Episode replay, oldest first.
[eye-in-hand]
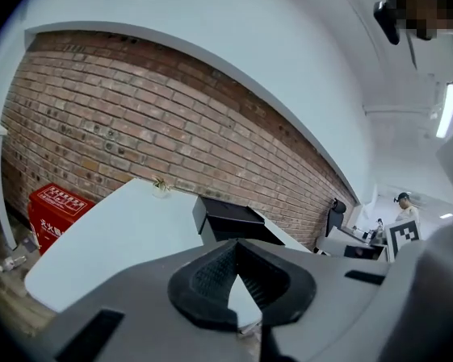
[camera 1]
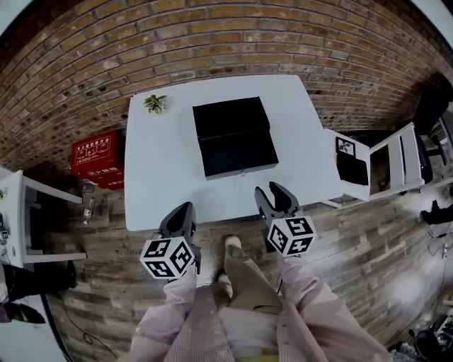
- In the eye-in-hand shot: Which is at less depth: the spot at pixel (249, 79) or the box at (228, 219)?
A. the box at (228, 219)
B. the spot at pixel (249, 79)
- A.
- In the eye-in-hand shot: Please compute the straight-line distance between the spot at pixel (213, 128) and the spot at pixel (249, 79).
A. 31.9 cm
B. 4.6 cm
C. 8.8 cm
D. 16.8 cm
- A.
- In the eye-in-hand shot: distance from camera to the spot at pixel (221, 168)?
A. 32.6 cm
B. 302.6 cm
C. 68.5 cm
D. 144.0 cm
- C.
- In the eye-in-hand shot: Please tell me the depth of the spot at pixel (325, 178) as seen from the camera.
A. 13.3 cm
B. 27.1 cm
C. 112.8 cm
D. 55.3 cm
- C.
